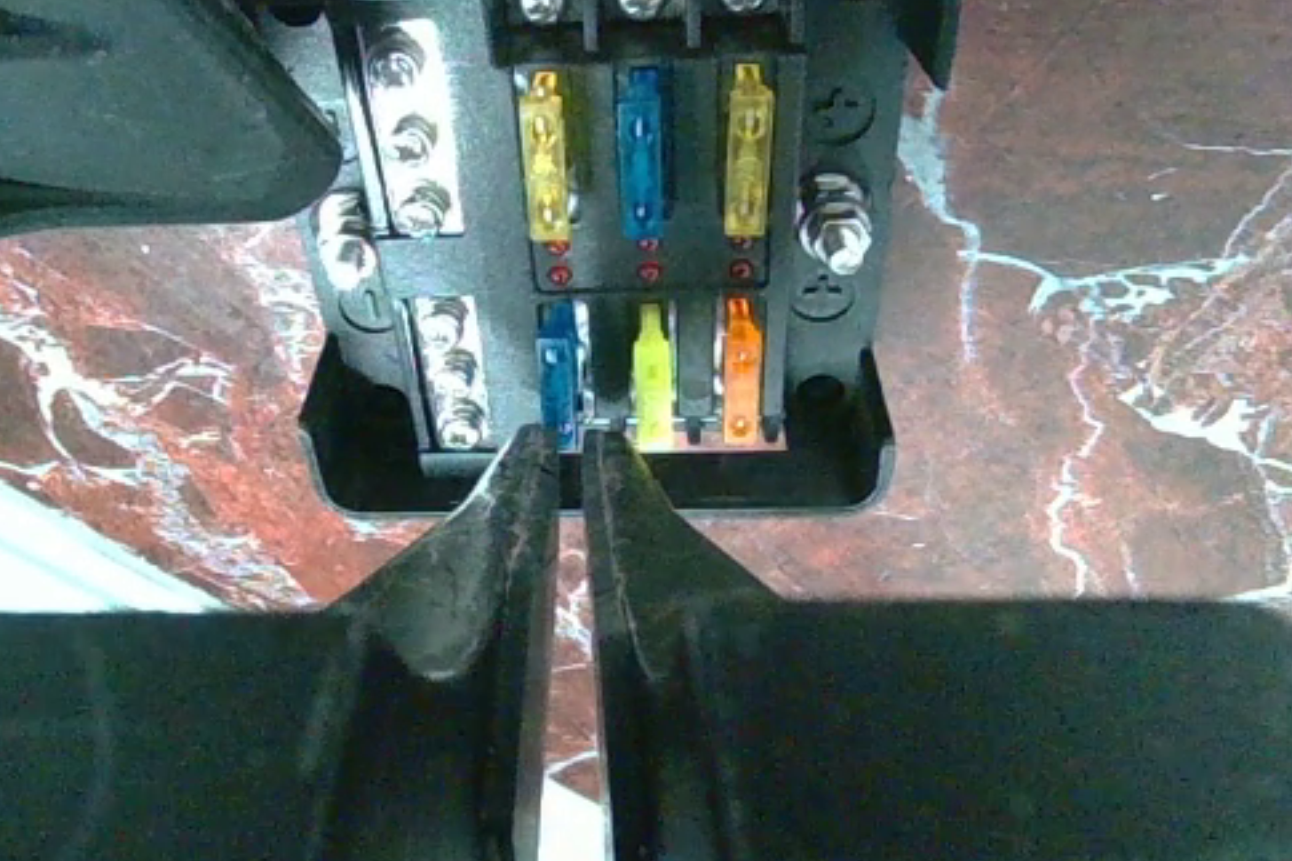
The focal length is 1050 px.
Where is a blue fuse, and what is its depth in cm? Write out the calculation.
Position in the image: (640, 107)
Edges: (642, 67), (642, 238)
Apparent span = 238 - 67 = 171 px
Actual span: about 2.2 cm
Depth = focal length * actual span / apparent span = 1050 * 2.2 / 171 = 13.5 cm
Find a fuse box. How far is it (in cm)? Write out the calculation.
Position in the image: (606, 214)
Edges: (306, 226), (889, 196)
Apparent span = sqrt((889 - 306)^2 + (226 - 196)^2) = 584 px
Actual span: about 8.1 cm
Depth = focal length * actual span / apparent span = 1050 * 8.1 / 584 = 14.6 cm
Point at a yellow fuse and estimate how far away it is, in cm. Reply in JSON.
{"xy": [752, 97], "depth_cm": 12.3}
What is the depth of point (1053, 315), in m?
0.175
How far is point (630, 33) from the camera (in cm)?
12.5
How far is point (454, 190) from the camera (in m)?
0.137
